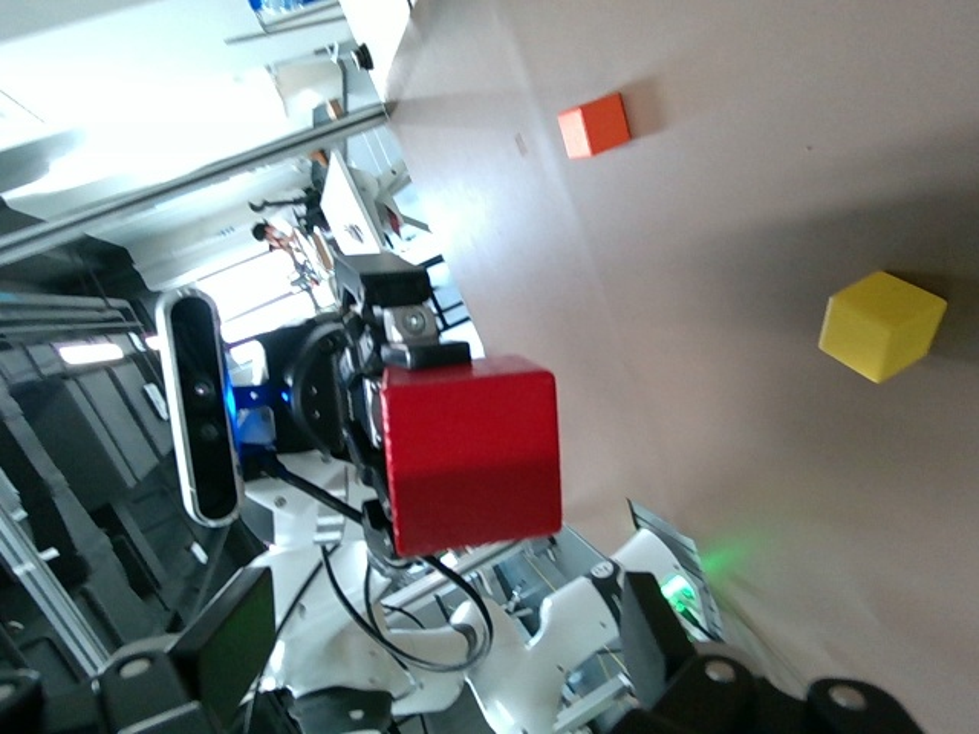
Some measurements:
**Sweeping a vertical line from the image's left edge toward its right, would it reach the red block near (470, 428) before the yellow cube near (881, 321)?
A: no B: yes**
B

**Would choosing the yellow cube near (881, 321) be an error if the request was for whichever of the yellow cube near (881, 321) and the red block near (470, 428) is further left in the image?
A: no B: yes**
B

